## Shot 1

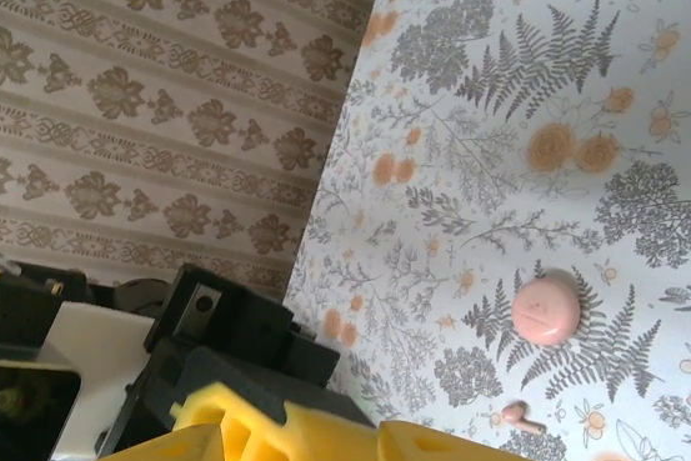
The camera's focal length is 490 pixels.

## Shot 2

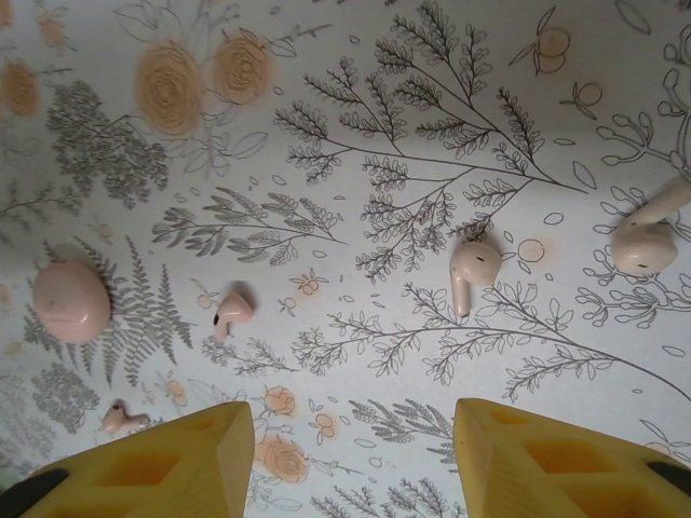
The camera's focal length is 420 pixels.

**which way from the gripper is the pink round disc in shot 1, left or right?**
right

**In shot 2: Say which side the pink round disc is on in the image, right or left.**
left

